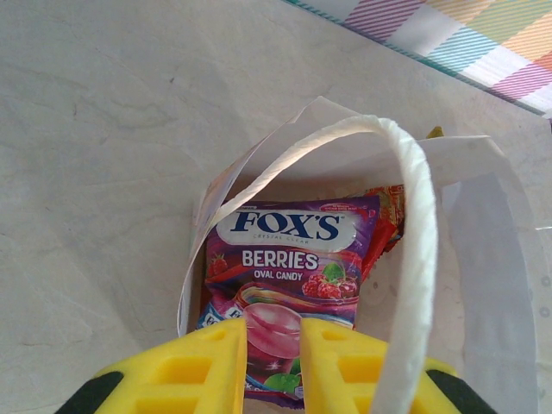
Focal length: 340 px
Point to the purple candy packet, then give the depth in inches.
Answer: 289,259, 8.7 inches
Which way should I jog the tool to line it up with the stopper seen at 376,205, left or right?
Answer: Not found
